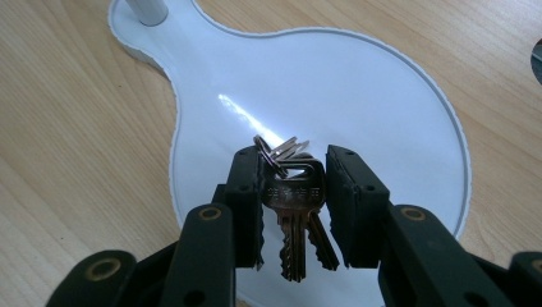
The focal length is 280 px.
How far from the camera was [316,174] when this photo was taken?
99 mm

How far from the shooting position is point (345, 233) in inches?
3.16

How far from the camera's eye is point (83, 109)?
184mm

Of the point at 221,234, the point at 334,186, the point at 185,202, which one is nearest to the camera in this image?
the point at 221,234

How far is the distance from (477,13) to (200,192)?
0.215 m

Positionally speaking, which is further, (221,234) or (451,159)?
(451,159)

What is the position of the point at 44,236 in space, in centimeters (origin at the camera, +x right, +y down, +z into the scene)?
(-13.9, 5.1, 16.9)

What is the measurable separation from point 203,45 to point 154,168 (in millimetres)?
84

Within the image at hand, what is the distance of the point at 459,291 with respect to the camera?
4.6 centimetres

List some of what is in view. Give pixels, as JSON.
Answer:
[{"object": "metal ring", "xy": [265, 151]}]

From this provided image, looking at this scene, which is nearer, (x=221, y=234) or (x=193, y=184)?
(x=221, y=234)

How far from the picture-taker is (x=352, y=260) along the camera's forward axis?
0.078 metres

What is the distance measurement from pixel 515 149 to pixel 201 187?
0.188 meters

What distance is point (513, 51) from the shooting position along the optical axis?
17.9cm

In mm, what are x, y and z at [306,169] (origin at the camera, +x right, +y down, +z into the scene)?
(13, 6, 101)

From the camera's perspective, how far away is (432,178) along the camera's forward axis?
0.506ft

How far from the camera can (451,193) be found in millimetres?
152

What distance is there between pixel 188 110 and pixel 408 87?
0.432 ft
